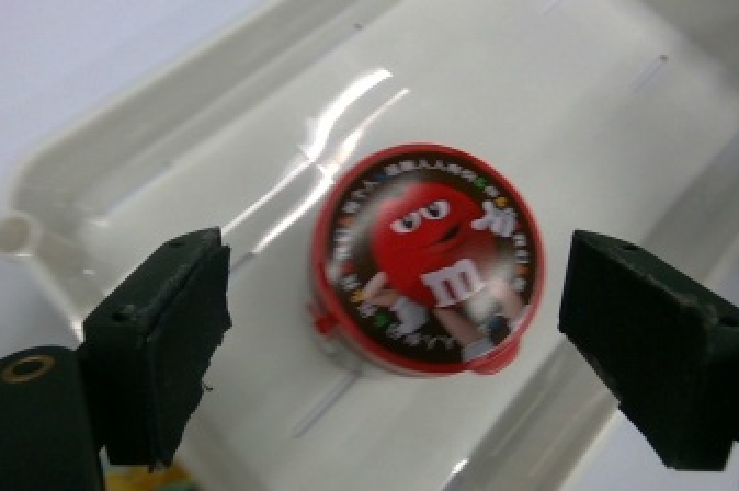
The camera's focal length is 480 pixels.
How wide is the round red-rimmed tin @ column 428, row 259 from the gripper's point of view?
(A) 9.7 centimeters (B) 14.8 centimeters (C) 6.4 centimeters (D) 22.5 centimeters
(C)
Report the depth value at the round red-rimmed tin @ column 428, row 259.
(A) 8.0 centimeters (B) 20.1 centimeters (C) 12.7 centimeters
(C)
